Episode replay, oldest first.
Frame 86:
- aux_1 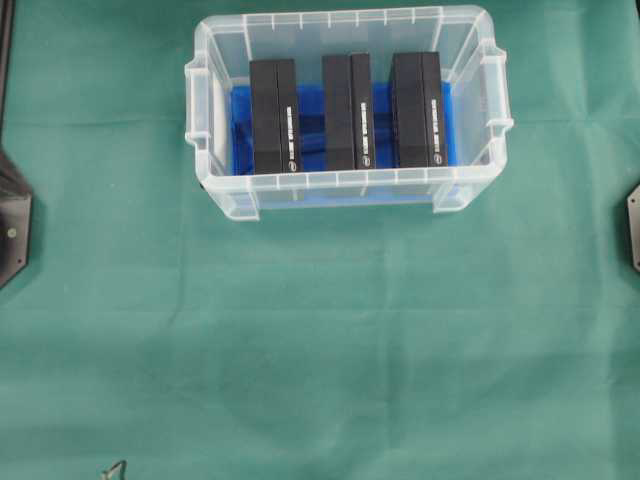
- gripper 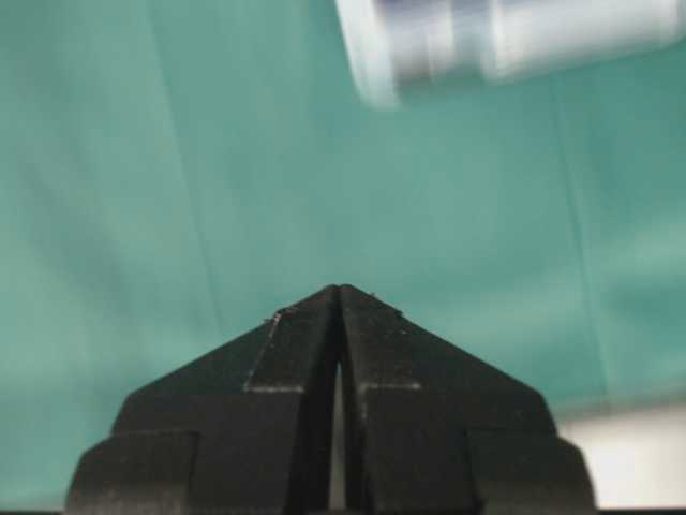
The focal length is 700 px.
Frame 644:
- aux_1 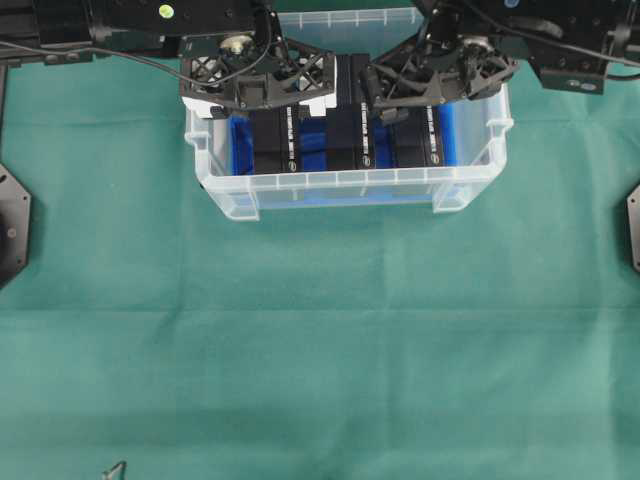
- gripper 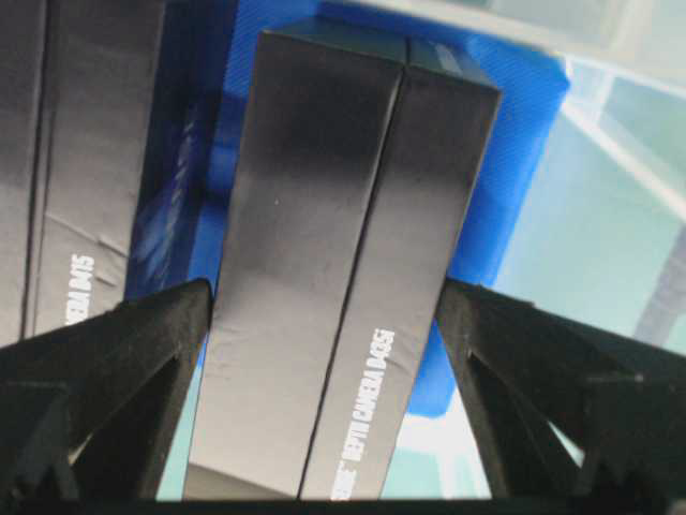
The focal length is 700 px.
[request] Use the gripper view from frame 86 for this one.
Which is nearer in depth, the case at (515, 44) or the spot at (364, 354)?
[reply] The spot at (364, 354)
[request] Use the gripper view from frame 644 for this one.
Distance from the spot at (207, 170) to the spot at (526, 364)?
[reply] ~15.9 centimetres
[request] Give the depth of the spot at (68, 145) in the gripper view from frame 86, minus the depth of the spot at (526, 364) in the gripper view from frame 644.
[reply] 31.8 centimetres
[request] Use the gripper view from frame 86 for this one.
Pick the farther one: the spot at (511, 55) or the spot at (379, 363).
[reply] The spot at (511, 55)
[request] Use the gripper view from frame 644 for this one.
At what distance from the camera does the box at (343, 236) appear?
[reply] ~14.5 centimetres
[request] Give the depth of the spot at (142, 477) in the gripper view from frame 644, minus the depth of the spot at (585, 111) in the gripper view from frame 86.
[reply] -30.1 centimetres
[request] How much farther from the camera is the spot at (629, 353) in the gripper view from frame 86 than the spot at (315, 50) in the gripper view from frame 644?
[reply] 32.1 centimetres
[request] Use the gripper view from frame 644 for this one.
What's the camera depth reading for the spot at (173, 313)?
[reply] ~13.1 centimetres
